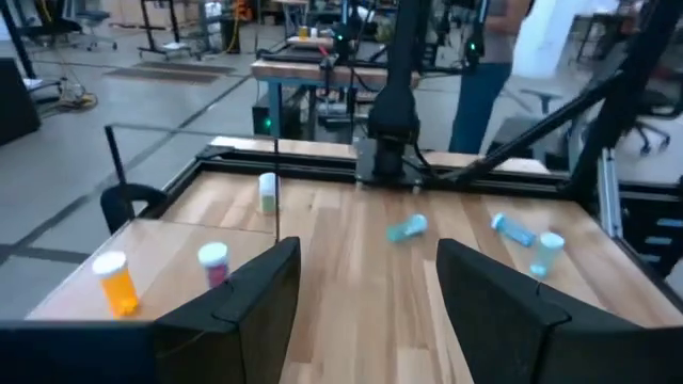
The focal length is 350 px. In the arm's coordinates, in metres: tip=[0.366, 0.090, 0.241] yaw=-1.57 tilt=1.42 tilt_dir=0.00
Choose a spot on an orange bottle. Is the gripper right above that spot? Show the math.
Orange bottle: pixel (110, 265)
Going straight down, the gripper lands: below the image
Error right in the image ≈ -0.217 m
Error up in the image ≈ 0.151 m
Image right, in the arm's axes = (cos(yaw), sin(yaw)) = (cos(-1.57), sin(-1.57)) = (0.001, -1.000)
Image up, in the arm's axes = (-sin(yaw), cos(yaw)) = (1.000, 0.001)
Move = error right * image right + error up * image up = -0.217 * (0.001, -1.000) + 0.151 * (1.000, 0.001) = (0.151, 0.217) m
Target = tip + move = (0.366, 0.090) + (0.151, 0.217) = (0.517, 0.307) m
Length of the move = sqrt(0.151^2 + 0.217^2) = 0.264 m
Lined up (within 0.02 m)? 0.264 >= 0.02, so no
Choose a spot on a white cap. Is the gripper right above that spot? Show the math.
White cap: pixel (211, 255)
Going straight down, the gripper lands: below the image
Error right in the image ≈ -0.133 m
Error up in the image ≈ 0.174 m
Image right, in the arm's axes = (cos(yaw), sin(yaw)) = (cos(-1.57), sin(-1.57)) = (0.001, -1.000)
Image up, in the arm's axes = (-sin(yaw), cos(yaw)) = (1.000, 0.001)
Move = error right * image right + error up * image up = -0.133 * (0.001, -1.000) + 0.174 * (1.000, 0.001) = (0.174, 0.133) m
Target = tip + move = (0.366, 0.090) + (0.174, 0.133) = (0.540, 0.223) m
Length of the move = sqrt(0.174^2 + 0.133^2) = 0.219 m
Lined up (within 0.02 m)? 0.219 >= 0.02, so no
